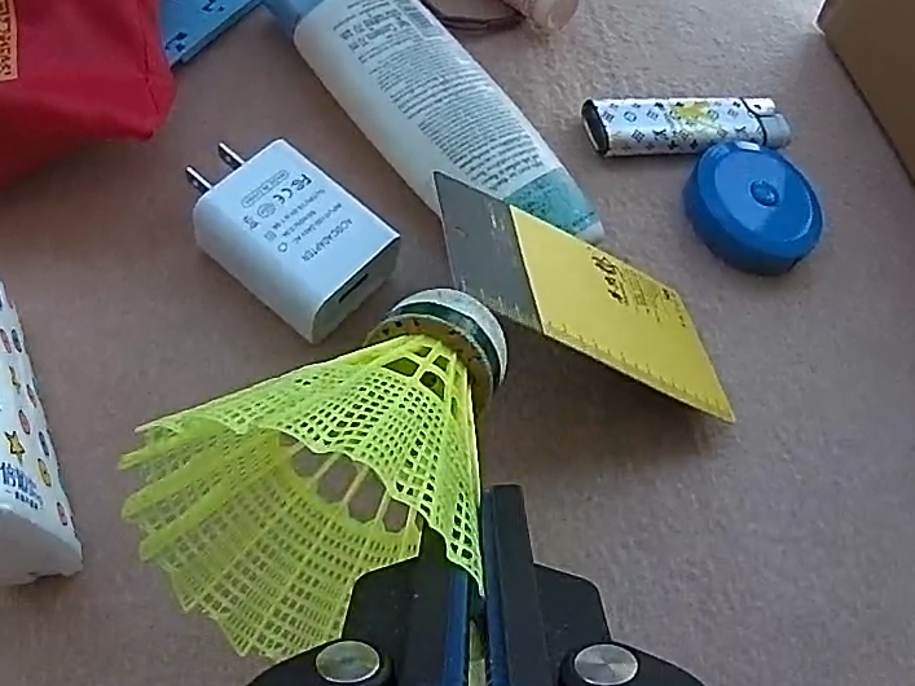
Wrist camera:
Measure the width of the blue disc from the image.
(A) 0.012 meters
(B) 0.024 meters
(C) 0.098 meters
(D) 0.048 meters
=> (D) 0.048 meters
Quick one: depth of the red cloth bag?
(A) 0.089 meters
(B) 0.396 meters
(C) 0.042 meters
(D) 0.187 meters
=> (D) 0.187 meters
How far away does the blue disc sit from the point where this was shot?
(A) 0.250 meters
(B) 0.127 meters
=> (A) 0.250 meters
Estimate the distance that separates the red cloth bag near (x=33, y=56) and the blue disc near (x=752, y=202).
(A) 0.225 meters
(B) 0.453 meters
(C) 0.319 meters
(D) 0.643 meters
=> (A) 0.225 meters
